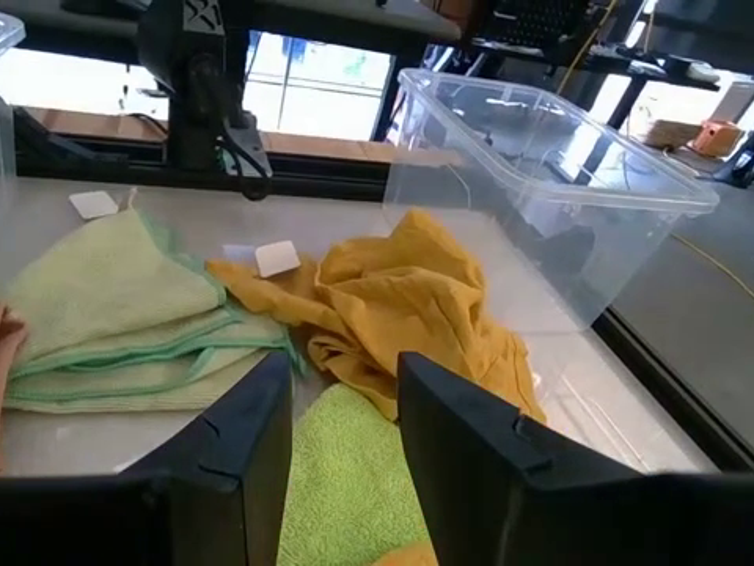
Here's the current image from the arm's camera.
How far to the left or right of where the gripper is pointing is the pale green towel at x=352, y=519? Compared with the fingertips, the pale green towel at x=352, y=519 sits off to the side by 1.5 centimeters right.
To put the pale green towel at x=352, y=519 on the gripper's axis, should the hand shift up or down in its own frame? For pointing at the pale green towel at x=352, y=519, the required vertical shift in the gripper's frame is down.
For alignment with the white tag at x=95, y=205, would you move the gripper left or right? Horizontally, the white tag at x=95, y=205 is offset from the gripper to the left.
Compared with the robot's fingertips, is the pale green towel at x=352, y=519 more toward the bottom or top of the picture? The pale green towel at x=352, y=519 is closer to the bottom edge than the robot's fingertips.
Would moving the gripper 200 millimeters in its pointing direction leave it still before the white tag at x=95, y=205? yes
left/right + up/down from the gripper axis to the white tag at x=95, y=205 The in-plane displacement from the gripper axis to the white tag at x=95, y=205 amounts to 20.6 centimeters left and 4.3 centimeters down.
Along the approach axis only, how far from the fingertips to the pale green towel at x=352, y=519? Ignoring sideways offset, the pale green towel at x=352, y=519 is ahead of the fingertips along the approach axis by 10.9 centimeters.
